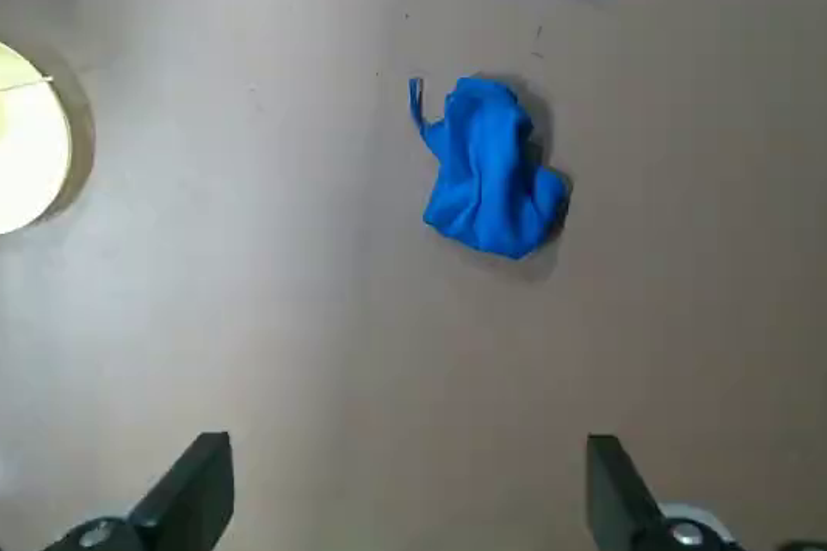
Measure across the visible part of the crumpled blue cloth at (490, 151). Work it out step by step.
Physical size ~ 15.5 cm
Edge pixels: (481, 77), (503, 255)
Size in pixels = sqrt((503 - 481)**2 + (255 - 77)**2) = 179 px
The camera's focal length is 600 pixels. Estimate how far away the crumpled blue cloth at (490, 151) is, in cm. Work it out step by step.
Depth = focal length * physical size / size in pixels = 600 * 15.5 / 179 = 52.0 cm
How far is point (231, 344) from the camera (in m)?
0.587
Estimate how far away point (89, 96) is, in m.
0.550
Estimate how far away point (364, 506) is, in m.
0.615
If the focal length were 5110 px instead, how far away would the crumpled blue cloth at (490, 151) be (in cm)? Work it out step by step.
Depth = focal length * physical size / size in pixels = 5110 * 15.5 / 179 = 442.5 cm
